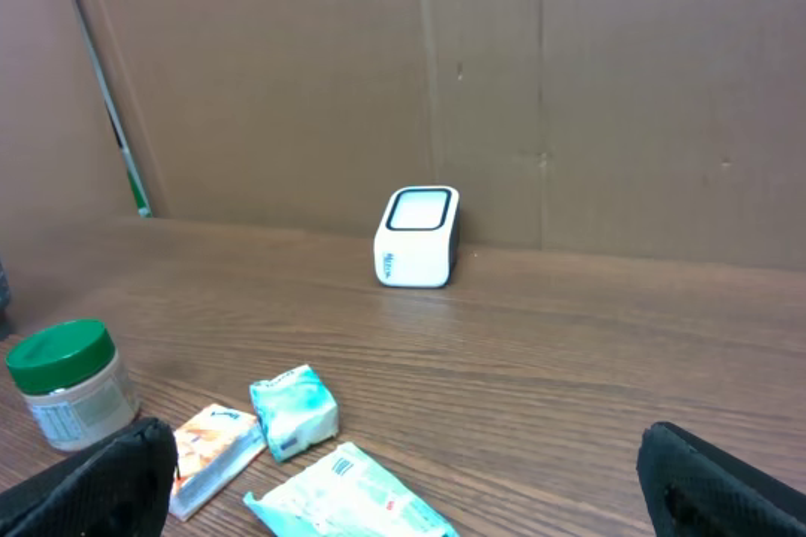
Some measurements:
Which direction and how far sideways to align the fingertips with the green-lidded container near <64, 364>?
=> Left 25cm
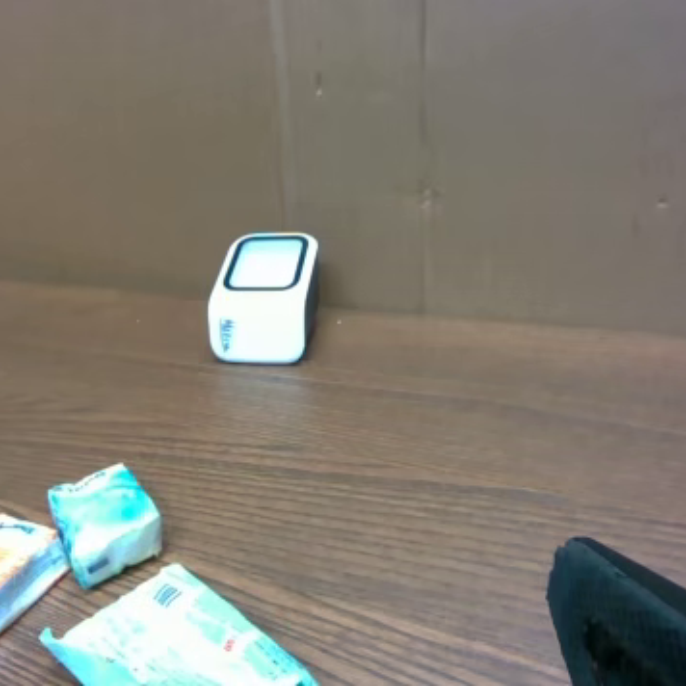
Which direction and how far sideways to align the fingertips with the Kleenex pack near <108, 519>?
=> Left 8cm
